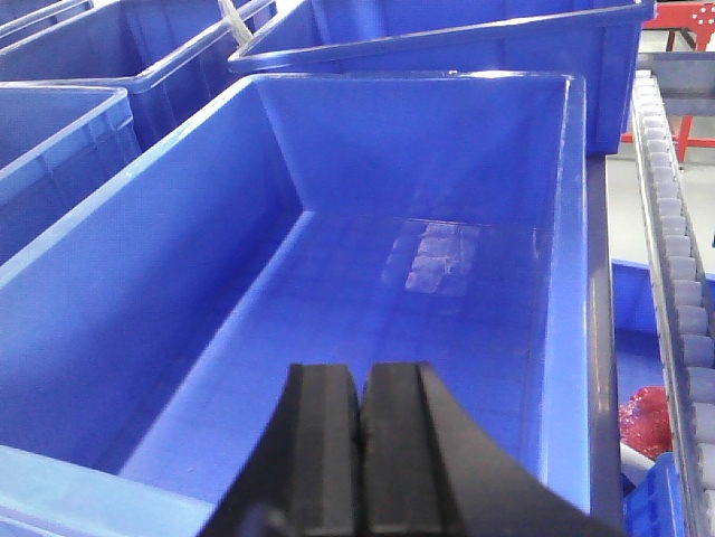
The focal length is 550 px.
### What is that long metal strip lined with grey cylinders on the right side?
a roller track

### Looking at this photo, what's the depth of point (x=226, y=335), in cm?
about 52.8 centimeters

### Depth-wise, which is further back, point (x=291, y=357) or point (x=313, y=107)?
point (x=313, y=107)

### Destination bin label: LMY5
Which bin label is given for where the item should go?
LMY5

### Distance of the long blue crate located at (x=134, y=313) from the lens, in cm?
about 45.8 centimeters

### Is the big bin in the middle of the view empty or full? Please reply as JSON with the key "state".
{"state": "empty"}

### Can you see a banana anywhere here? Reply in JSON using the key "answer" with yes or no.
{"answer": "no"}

